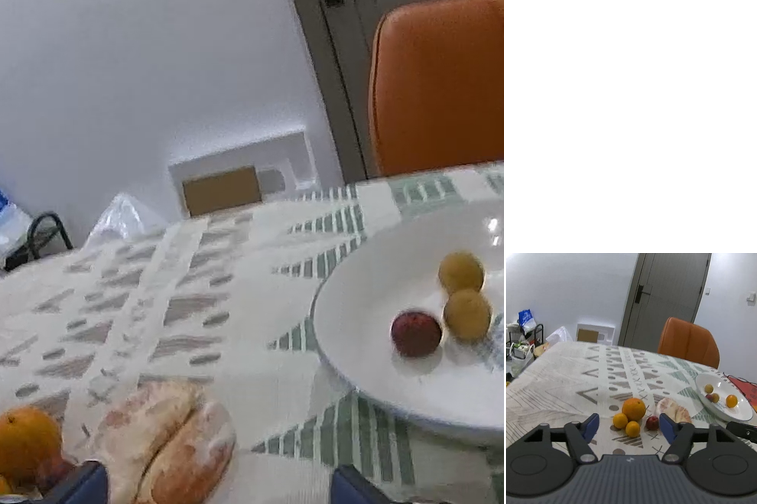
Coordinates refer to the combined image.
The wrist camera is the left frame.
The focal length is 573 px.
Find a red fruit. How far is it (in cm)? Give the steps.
Position in the image: (415, 333)
Endpoints: (416, 310), (416, 358)
Size in the image = 358 - 310 = 48 px
Physical size ~ 2.4 cm
Depth = focal length * physical size / size in the image = 573 * 2.4 / 48 = 28.7 cm
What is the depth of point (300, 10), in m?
1.425
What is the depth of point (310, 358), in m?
0.302
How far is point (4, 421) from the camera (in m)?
0.292
